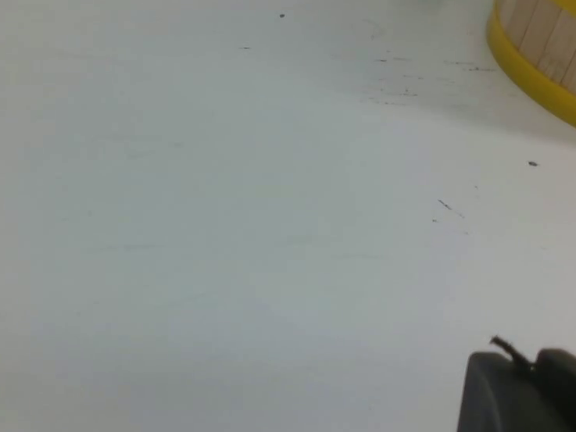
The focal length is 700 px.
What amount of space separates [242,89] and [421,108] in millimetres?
96

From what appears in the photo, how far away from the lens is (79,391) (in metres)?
0.228

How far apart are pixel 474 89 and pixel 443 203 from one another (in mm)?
107

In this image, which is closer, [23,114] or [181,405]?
[181,405]

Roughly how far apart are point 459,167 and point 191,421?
7.49 inches

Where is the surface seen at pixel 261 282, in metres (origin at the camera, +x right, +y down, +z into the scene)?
(-0.010, 0.026, 0.275)

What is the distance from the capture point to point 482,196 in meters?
0.335

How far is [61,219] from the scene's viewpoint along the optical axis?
28.4 cm

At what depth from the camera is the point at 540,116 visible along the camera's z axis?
39.3cm

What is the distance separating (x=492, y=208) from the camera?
0.330 m

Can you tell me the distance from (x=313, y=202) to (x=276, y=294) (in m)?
0.058

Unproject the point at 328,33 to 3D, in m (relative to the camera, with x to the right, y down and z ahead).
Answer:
(0.024, -0.110, 0.430)

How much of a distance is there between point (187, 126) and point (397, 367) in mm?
159

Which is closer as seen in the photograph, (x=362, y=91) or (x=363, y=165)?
(x=363, y=165)

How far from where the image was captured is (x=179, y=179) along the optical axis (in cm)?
31.3

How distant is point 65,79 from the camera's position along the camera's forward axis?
35.8cm

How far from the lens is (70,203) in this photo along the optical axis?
29.2 centimetres

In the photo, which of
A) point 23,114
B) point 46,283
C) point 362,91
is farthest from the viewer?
point 362,91

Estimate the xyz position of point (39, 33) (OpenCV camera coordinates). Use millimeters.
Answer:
(-138, -101, 387)

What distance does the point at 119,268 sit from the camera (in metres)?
0.269

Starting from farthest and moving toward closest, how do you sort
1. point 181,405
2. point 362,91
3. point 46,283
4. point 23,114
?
point 362,91 > point 23,114 > point 46,283 > point 181,405

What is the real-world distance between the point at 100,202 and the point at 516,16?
0.863 ft

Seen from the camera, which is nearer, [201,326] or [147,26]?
[201,326]
